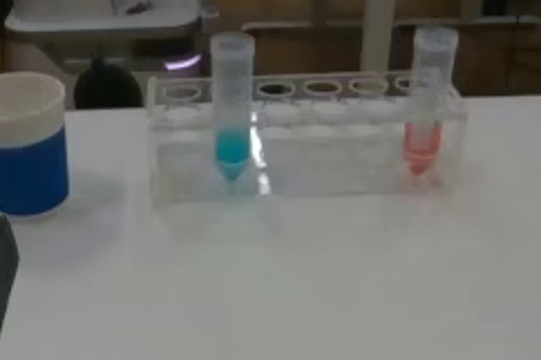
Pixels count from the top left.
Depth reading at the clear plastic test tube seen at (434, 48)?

~50.2 centimeters.

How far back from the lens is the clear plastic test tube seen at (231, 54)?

~49.0 centimeters.

